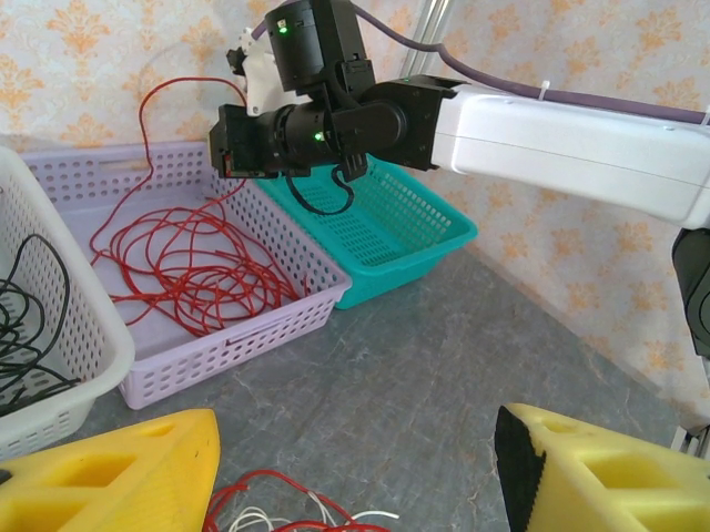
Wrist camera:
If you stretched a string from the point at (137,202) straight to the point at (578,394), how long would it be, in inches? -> ~26.1 in
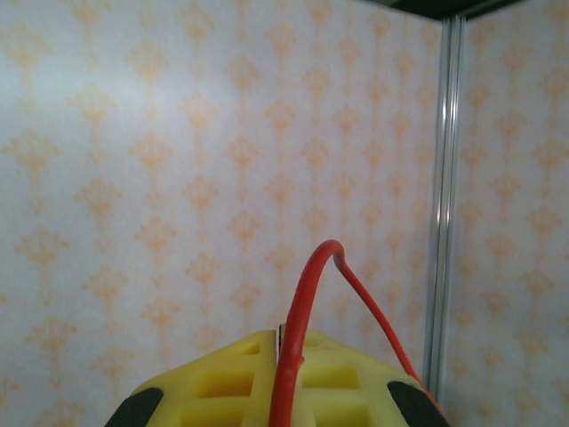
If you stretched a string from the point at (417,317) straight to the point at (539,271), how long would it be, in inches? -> ~11.0 in
